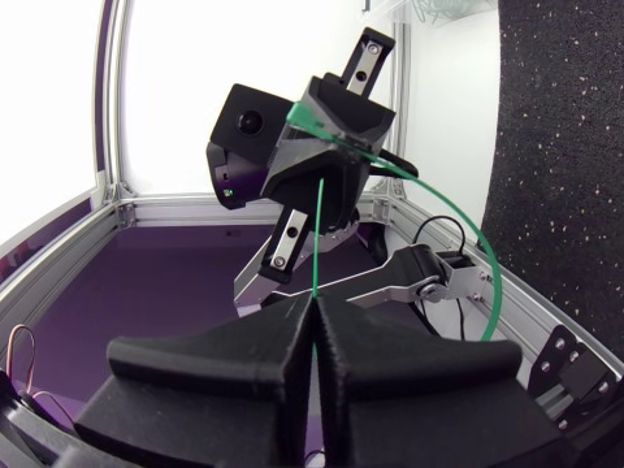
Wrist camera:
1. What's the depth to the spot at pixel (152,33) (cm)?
Roughly 53.6 centimetres.
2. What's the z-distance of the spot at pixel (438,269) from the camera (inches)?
Roughly 16.5 inches.
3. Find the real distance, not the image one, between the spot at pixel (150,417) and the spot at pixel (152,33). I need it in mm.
Roughly 823 millimetres.
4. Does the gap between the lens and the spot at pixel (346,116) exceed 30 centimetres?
No.
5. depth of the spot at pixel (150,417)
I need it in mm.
Roughly 32 millimetres.
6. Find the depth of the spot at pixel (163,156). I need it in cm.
Roughly 66.7 centimetres.
